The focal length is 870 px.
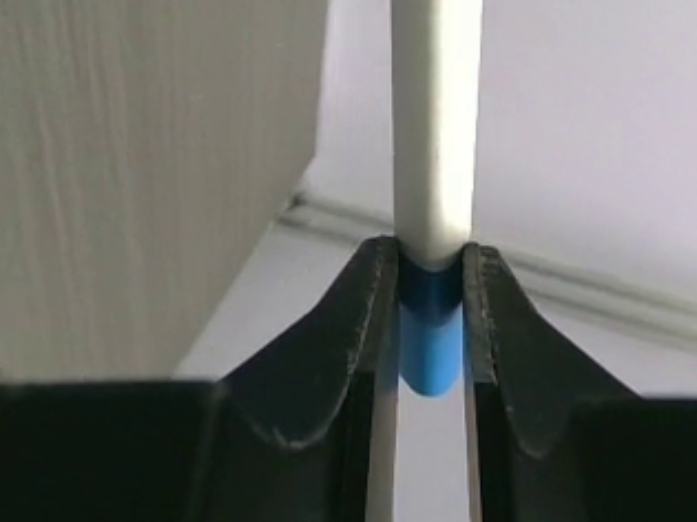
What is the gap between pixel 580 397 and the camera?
8.0cm

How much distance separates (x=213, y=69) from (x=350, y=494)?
409 mm

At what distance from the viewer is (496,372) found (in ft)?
0.29

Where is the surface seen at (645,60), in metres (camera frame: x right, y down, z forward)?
(0.211, -0.141, 0.586)

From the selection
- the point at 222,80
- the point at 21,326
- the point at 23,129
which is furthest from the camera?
the point at 222,80

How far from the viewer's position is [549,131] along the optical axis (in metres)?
0.65

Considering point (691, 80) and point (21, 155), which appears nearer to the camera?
point (21, 155)

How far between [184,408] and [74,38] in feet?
1.02

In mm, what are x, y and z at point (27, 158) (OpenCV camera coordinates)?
(-114, -38, 322)

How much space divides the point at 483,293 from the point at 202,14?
0.35 meters

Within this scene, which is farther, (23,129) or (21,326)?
(21,326)

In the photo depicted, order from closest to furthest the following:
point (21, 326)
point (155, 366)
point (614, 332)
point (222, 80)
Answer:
point (21, 326) < point (222, 80) < point (155, 366) < point (614, 332)

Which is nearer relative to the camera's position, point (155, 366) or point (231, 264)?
point (155, 366)

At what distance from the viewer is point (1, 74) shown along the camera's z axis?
290 millimetres

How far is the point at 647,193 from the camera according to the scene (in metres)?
0.66

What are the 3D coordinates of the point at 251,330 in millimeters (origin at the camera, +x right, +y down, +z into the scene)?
(-74, 52, 701)

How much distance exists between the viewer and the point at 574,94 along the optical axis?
2.043 ft

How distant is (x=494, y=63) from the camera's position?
628 millimetres

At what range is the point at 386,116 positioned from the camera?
693 mm

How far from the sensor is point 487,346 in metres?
0.10

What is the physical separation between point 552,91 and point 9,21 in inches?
17.06

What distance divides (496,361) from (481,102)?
23.08 inches

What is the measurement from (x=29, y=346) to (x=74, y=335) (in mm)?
36
